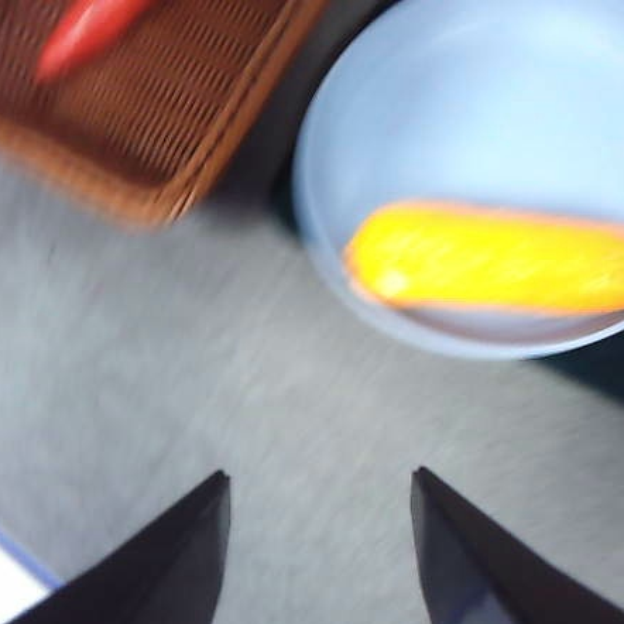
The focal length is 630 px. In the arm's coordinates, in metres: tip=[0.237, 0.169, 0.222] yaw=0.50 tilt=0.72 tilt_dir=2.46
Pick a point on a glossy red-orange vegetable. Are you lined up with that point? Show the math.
Glossy red-orange vegetable: at (92, 24)
Spot straight below the gripper: (448, 513)
Offset right in the picture ≈ -0.185 m
Offset up in the picture ≈ 0.272 m
Picture right, in the arm's axes = (cos(yaw), sin(yaw)) = (cos(0.50), sin(0.50)) = (0.878, 0.479)
Picture up, in the arm's axes = (-sin(yaw), cos(yaw)) = (-0.479, 0.878)
Move = offset right × picture right + offset up × picture up = -0.185 × (0.878, 0.479) + 0.272 × (-0.479, 0.878) = (-0.293, 0.150) m
Target = tip + move = (0.237, 0.169) + (-0.293, 0.150) = (-0.056, 0.319) m
Distance to move = √((-0.293)² + 0.150²) = 0.329 m
Lined up (within 0.02 m)? 0.329 ≥ 0.02, so no
